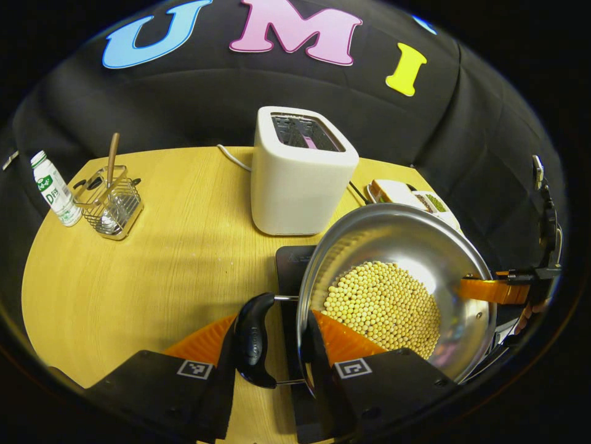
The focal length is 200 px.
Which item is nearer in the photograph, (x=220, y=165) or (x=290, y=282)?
(x=290, y=282)

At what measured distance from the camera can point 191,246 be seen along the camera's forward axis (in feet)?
0.913

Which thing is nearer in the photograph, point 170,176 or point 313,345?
point 313,345

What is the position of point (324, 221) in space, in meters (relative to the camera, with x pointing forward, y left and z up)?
(0.308, -0.045, 0.001)

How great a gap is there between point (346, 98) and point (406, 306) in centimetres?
66.0

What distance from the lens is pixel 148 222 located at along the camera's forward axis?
285mm

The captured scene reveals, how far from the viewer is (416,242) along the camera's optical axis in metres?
0.225

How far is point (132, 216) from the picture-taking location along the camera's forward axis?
265 millimetres

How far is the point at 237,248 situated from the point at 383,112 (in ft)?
2.365

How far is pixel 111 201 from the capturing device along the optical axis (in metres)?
0.205

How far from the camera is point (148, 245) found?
258 millimetres

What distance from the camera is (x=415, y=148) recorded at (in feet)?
2.479

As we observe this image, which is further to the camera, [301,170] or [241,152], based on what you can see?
[241,152]

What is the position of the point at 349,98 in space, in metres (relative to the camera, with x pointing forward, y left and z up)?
(0.521, -0.190, 0.461)

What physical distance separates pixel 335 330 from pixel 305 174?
0.595ft

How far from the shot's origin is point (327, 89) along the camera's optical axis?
1.591 feet

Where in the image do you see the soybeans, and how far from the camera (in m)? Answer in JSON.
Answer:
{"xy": [384, 305], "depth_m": 0.194}

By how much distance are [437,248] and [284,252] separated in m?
0.209
